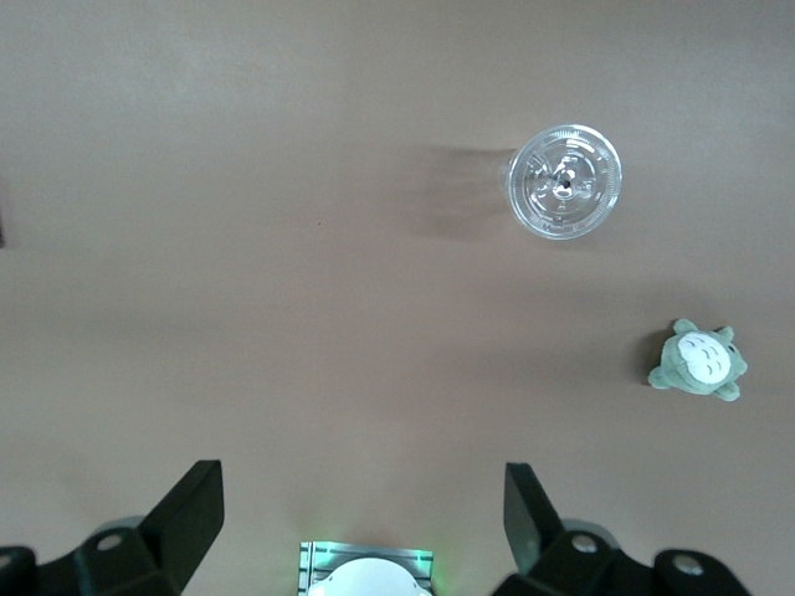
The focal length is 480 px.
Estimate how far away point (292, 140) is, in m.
0.542
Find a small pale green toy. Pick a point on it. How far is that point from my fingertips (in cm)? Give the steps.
Where the fingertips would meet: at (369, 474), depth ≈ 16.4 cm
Small pale green toy: at (702, 363), depth ≈ 55.6 cm
Forward = object depth - fingertip depth = 55.6 - 16.4 = 39.2 cm
Right of the fingertips ≈ 36.3 cm
Down from the fingertips ≈ 1.4 cm
Distance = √(forward² + right² + down²) = √(39.2² + 36.3² + 1.4²) = 53.4 cm
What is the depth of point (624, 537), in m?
0.708
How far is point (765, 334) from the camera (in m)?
0.616
